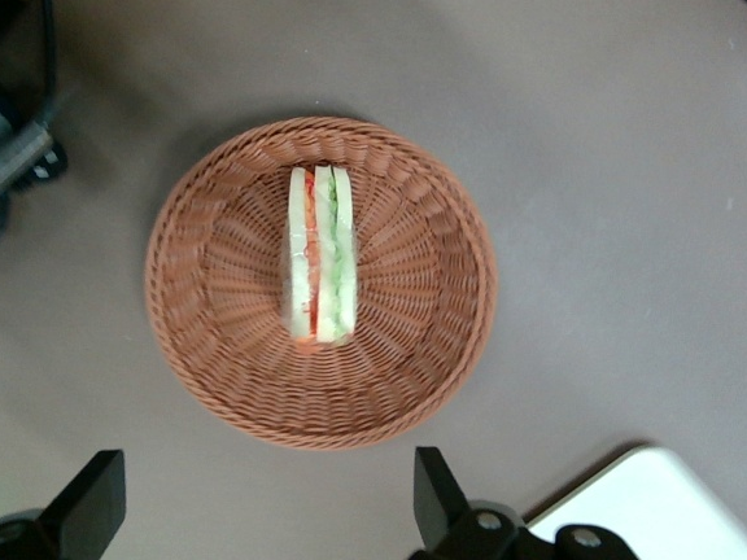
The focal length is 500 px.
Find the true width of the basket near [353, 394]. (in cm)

Looks like 29.1 cm.

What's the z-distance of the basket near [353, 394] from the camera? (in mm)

Depth: 484 mm.

